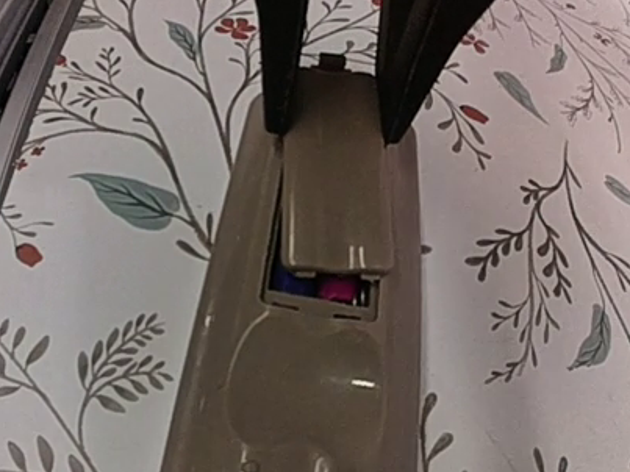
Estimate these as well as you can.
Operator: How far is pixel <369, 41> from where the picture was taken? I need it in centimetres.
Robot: About 20.6 centimetres from the camera.
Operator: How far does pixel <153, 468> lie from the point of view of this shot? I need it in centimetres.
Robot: I'd estimate 10.1 centimetres.
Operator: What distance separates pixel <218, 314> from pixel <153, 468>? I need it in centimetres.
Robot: roughly 3.6 centimetres
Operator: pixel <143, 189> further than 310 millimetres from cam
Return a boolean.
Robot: false
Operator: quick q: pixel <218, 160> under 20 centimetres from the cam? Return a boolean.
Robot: true
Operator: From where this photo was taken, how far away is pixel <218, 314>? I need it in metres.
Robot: Roughly 0.102 metres from the viewpoint.
